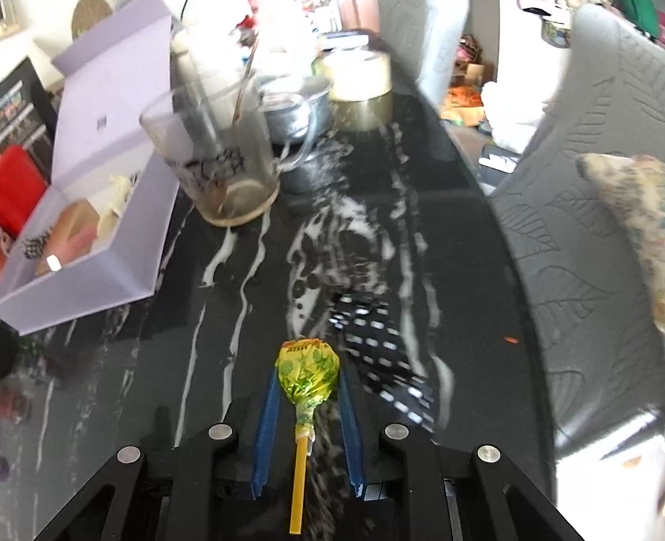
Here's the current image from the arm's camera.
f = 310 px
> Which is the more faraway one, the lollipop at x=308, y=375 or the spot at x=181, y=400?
the spot at x=181, y=400
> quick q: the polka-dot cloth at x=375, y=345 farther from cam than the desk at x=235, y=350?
no
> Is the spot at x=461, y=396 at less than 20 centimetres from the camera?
yes
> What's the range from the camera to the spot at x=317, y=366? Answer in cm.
11 centimetres
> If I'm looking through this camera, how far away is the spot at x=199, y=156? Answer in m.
0.18 metres
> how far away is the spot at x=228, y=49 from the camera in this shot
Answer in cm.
28 centimetres
